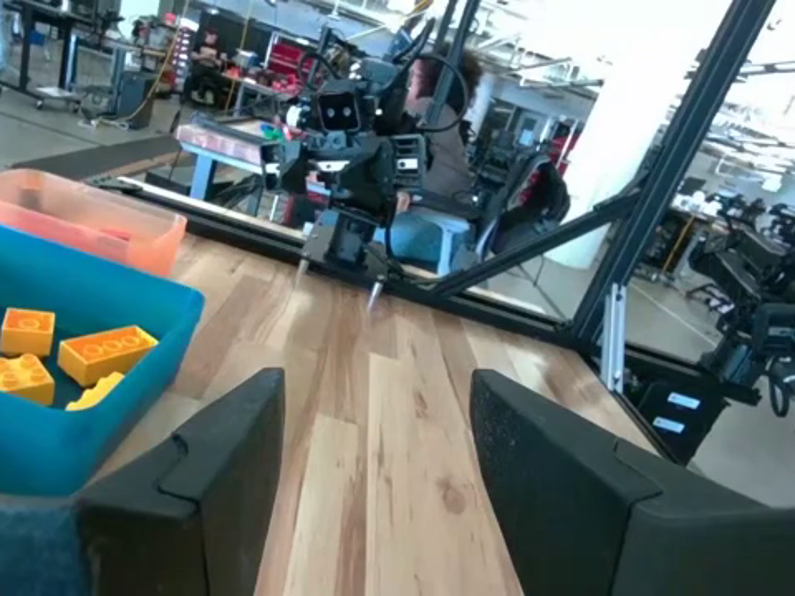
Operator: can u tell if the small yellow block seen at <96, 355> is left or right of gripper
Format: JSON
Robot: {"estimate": "left"}
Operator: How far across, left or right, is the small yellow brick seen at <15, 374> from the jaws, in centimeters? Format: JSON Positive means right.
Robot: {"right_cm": -20.9}
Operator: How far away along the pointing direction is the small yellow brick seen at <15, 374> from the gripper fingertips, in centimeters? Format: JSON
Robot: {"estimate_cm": 19.6}
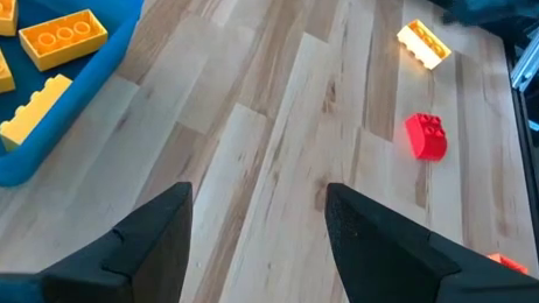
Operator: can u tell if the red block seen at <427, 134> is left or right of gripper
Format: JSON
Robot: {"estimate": "right"}
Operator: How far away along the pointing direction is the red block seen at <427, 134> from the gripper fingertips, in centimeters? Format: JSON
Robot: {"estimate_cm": 28.3}
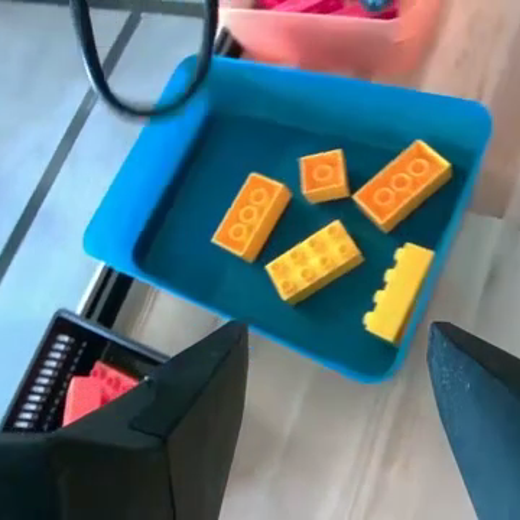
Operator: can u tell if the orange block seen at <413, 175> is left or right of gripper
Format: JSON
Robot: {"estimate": "right"}
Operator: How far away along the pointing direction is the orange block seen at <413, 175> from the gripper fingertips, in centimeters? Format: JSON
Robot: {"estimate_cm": 23.7}
